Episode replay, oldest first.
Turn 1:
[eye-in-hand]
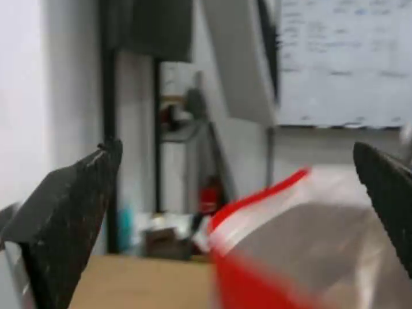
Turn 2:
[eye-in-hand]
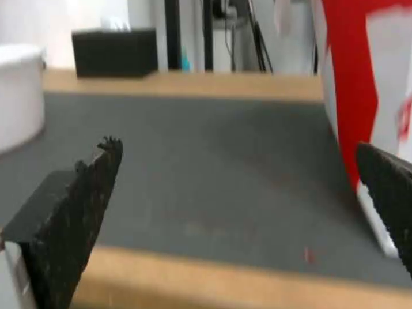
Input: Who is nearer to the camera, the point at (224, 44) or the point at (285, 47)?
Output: The point at (224, 44).
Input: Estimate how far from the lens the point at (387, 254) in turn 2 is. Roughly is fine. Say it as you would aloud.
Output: Twenty-two centimetres.
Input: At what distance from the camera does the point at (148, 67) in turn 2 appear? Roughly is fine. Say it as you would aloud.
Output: Eighty-three centimetres.
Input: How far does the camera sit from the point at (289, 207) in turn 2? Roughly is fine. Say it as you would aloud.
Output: Twenty-nine centimetres.
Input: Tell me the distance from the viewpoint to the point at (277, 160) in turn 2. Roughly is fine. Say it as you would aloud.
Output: Thirty-seven centimetres.
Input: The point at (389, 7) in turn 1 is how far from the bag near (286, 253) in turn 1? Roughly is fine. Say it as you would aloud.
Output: Two hundred ninety centimetres.
